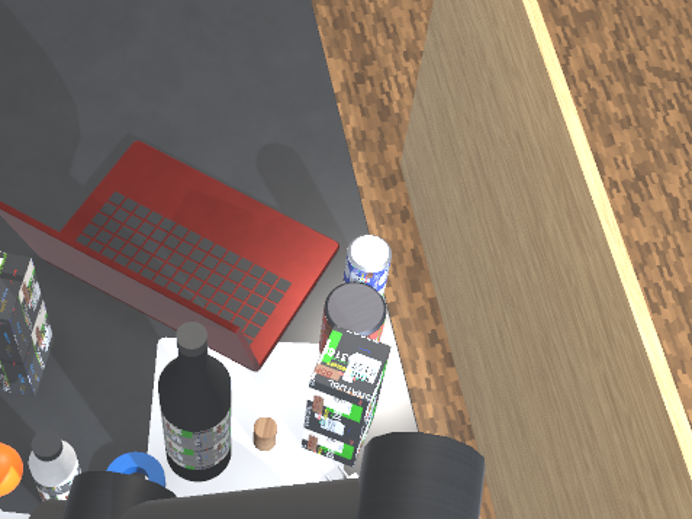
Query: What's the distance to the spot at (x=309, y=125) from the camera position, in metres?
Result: Roughly 1.72 m from the viewpoint.
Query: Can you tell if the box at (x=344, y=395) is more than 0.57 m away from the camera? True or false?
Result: True.
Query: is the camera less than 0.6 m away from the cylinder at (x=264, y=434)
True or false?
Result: False.
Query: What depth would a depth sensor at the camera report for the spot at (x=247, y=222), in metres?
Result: It's 1.61 m away.
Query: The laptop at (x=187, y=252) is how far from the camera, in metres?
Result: Somewhere near 1.58 m.
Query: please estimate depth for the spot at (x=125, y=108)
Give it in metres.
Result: Roughly 1.71 m.
